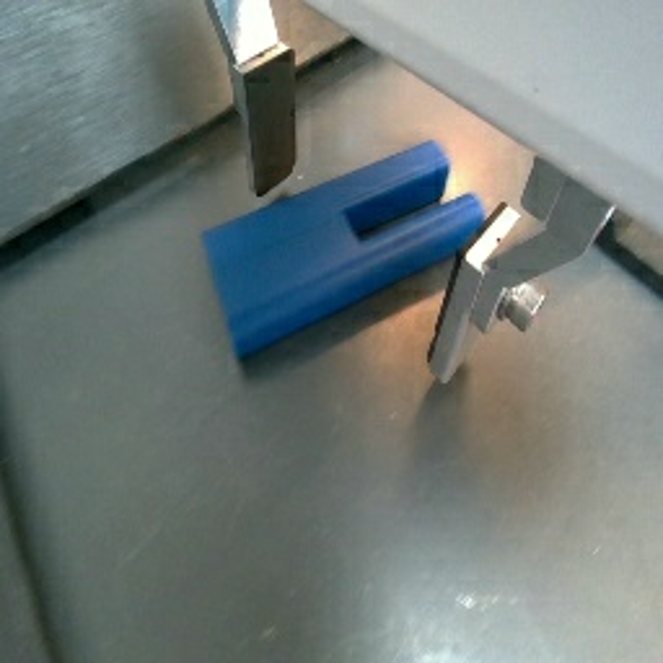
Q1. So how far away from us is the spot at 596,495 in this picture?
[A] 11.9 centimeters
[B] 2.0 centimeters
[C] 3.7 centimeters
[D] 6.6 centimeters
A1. A

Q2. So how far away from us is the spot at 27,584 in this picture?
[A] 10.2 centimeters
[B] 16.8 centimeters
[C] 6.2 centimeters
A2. A

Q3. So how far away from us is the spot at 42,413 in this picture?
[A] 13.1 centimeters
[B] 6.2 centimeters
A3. A

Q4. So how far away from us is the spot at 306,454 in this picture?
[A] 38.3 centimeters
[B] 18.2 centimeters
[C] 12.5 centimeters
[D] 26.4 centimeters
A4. C

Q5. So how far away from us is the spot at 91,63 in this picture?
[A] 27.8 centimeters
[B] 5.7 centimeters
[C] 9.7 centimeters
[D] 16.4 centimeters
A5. D

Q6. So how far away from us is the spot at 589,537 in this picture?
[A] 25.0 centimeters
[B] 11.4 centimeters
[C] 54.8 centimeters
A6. B

